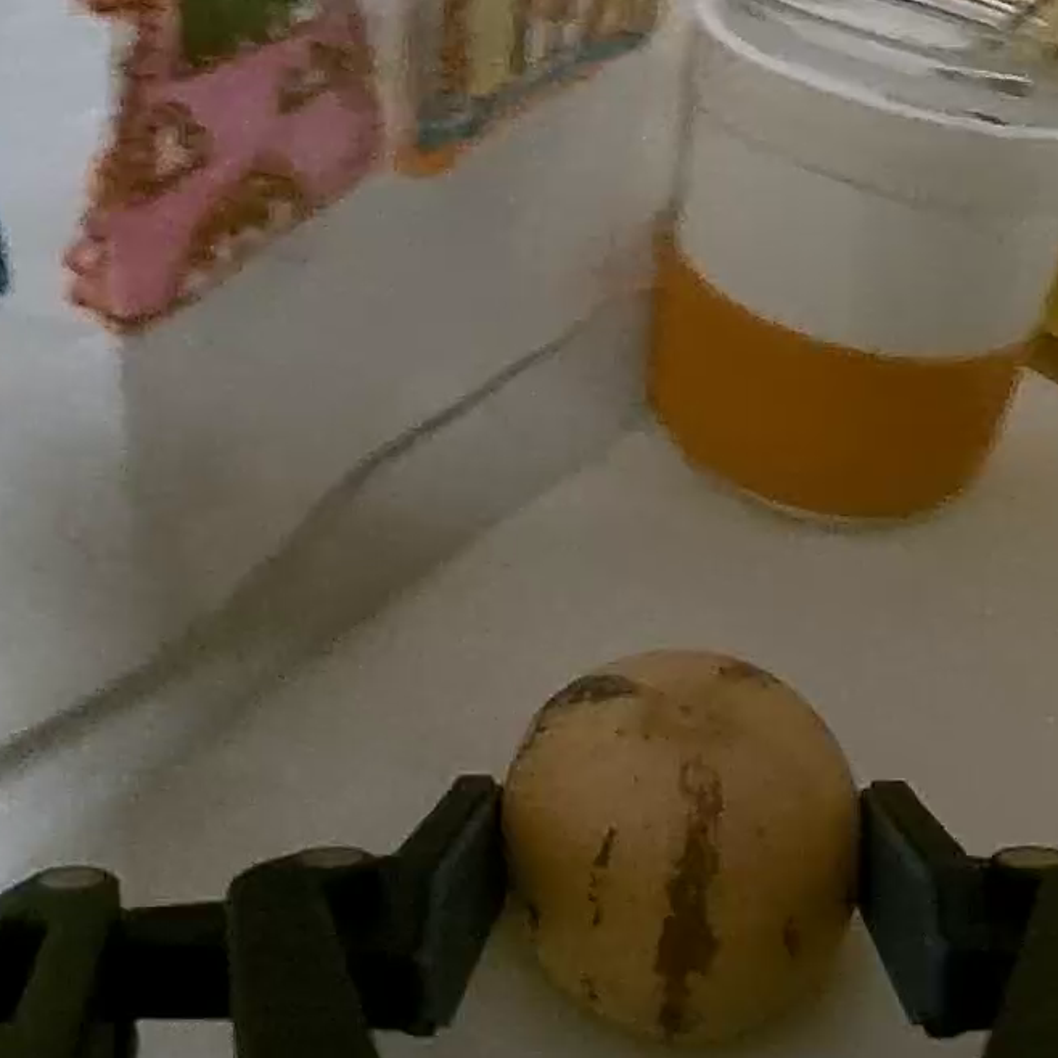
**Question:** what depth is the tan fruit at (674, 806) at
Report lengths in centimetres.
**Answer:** I'd say 13.4 cm.

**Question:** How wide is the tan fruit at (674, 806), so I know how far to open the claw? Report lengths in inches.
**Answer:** Just about 1.7 in.

